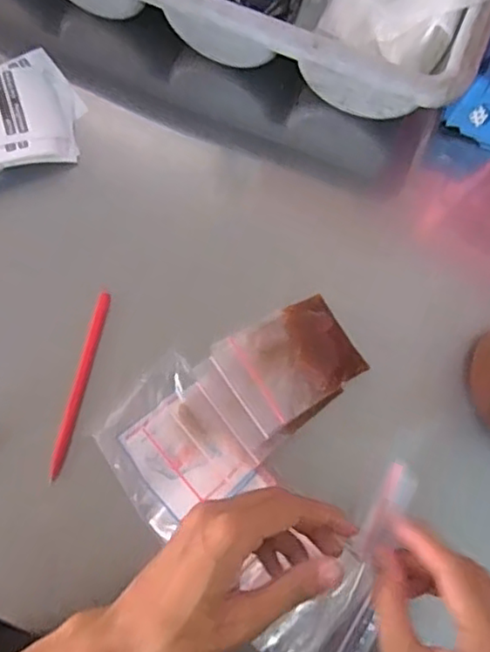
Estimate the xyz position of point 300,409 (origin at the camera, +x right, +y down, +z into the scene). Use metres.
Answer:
(0.038, 0.056, 0.444)

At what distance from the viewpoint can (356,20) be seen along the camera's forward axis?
1.556ft

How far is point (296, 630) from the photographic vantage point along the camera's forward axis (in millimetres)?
435

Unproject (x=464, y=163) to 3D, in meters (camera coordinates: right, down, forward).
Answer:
(0.191, -0.143, 0.545)

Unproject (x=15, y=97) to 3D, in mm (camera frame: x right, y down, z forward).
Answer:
(-189, -188, 496)

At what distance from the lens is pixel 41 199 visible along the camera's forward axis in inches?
20.10

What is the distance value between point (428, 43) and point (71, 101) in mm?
291

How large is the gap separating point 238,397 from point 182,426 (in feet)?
0.144

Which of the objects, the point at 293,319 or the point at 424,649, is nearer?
the point at 424,649

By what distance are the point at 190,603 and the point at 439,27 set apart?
41.0cm

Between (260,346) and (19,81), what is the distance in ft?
0.981

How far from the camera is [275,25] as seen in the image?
0.439 m

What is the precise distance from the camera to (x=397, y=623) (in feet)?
1.083

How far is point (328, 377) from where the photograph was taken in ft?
1.495

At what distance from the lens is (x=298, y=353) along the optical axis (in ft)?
1.496

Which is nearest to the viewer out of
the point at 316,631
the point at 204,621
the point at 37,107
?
the point at 204,621

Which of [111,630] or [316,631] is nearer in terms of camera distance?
[111,630]

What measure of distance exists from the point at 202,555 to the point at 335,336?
0.665ft

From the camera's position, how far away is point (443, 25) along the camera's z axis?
17.53 inches

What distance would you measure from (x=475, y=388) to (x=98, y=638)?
293 millimetres

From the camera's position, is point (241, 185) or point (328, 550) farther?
point (241, 185)

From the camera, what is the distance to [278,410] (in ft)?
1.447

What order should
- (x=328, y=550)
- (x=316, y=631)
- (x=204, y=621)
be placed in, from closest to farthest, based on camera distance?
(x=204, y=621) → (x=328, y=550) → (x=316, y=631)
